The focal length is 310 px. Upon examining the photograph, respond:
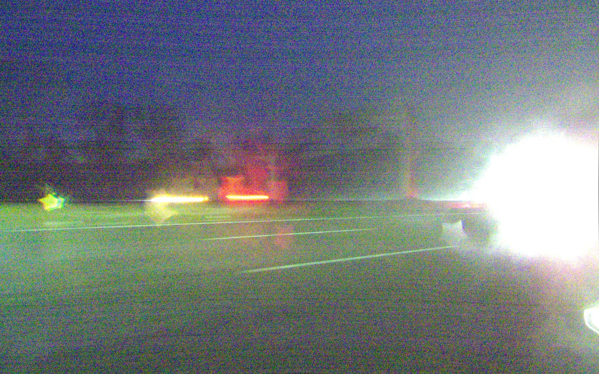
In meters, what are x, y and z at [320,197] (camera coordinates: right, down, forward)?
(1.24, 0.54, 20.24)

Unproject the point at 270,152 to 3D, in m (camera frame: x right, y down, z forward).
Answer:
(-4.35, -4.92, 43.03)

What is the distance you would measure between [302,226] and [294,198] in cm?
402

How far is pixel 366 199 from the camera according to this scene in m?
18.4

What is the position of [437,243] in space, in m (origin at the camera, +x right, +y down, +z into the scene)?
(3.80, 1.47, 8.61)

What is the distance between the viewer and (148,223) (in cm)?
1152

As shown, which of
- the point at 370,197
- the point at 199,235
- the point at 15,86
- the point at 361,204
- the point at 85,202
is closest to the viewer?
the point at 15,86

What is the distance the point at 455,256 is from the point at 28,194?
13.4 meters

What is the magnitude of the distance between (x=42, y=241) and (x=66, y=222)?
3.83 meters

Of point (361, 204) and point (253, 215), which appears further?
point (361, 204)

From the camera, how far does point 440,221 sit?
1435cm

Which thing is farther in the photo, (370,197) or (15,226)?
(370,197)

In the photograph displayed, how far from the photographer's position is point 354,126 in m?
27.3

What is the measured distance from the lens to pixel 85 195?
1136 centimetres

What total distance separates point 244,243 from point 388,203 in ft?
43.4

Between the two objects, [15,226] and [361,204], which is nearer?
[15,226]

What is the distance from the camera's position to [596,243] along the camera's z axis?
9.10 metres

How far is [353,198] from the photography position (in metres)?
21.7

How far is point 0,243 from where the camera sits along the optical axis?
7.27 meters

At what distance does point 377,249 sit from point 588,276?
12.6ft

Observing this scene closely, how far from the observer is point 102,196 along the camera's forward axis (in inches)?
462

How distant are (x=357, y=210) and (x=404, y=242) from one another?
951 cm

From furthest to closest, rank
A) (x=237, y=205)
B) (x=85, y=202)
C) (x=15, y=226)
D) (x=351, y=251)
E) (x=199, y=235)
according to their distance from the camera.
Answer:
(x=237, y=205)
(x=85, y=202)
(x=15, y=226)
(x=199, y=235)
(x=351, y=251)
